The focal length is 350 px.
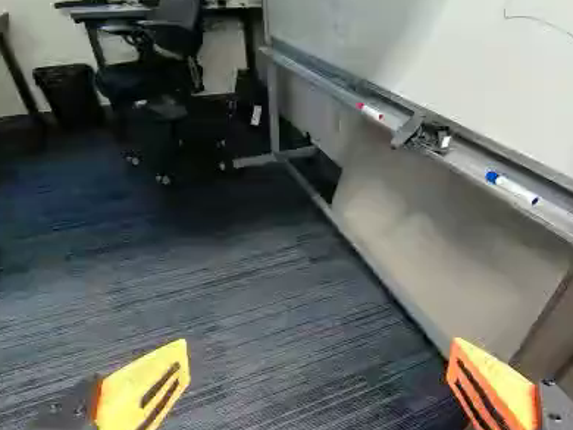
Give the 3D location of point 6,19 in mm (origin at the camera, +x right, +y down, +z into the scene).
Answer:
(-1832, -1264, 2597)

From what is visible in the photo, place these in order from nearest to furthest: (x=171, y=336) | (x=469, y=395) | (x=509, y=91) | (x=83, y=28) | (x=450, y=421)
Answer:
(x=469, y=395)
(x=509, y=91)
(x=450, y=421)
(x=171, y=336)
(x=83, y=28)

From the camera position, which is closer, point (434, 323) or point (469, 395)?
point (469, 395)

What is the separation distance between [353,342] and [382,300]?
252 mm

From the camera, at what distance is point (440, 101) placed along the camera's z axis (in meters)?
0.88

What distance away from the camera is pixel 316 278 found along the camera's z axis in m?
1.47

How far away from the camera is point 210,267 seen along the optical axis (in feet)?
5.04

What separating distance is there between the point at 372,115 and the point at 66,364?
4.115 feet

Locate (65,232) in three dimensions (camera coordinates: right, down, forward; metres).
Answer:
(-1.062, 0.095, 1.763)

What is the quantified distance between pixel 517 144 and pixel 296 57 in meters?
1.17

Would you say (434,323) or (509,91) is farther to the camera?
(434,323)

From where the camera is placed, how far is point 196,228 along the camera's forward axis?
5.838 feet

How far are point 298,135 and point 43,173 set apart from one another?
64.40 inches

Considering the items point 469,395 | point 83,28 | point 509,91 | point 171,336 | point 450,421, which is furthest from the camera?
point 83,28

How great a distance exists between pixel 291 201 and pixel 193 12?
3.425ft

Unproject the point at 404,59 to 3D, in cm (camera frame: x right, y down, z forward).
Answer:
(31.4, -40.4, 97.6)

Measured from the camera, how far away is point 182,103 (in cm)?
210.5

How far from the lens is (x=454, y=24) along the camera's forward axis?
80.0cm

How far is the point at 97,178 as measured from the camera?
7.369 feet

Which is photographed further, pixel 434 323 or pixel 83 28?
pixel 83 28

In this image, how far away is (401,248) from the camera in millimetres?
1314

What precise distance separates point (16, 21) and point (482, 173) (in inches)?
124.47

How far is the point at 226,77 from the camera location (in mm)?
3314
